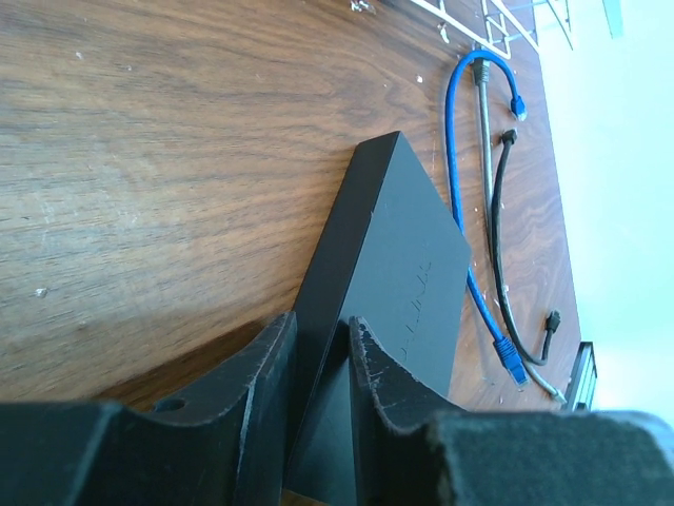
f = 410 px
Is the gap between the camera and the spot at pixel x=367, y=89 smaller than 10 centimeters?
No.
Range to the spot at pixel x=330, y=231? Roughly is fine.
18 centimeters.
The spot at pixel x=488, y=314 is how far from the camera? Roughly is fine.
31 centimeters.
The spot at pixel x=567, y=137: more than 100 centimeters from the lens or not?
No.
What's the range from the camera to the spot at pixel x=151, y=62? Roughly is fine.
12 centimeters.
